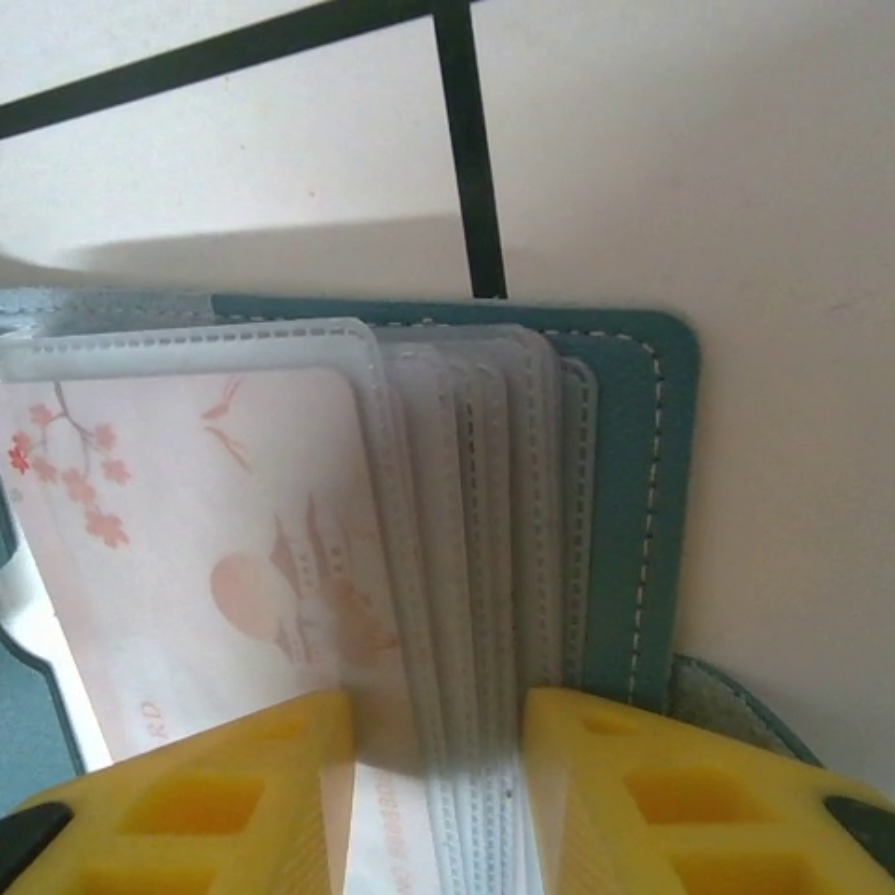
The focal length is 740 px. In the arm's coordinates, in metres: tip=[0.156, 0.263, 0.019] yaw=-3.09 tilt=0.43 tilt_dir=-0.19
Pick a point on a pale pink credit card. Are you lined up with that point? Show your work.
Pale pink credit card: at (196, 511)
Spot straight below the gripper: (442, 727)
Offset right in the picture ~ -0.029 m
Offset up in the picture ~ 0.029 m
Picture right, in the arm's axes = (cos(yaw), sin(yaw)) = (cos(-3.09), sin(-3.09)) = (-0.999, -0.052)
Picture up, in the arm's axes = (-sin(yaw), cos(yaw)) = (0.052, -0.999)
Move = offset right * picture right + offset up * picture up = -0.029 * (-0.999, -0.052) + 0.029 * (0.052, -0.999) = (0.030, -0.027) m
Target = tip + move = (0.156, 0.263) + (0.030, -0.027) = (0.186, 0.236) m
Length of the move = sqrt(0.030**2 + (-0.027)**2) = 0.040 m
Lined up (within 0.02 m)? 0.040 >= 0.02, so no
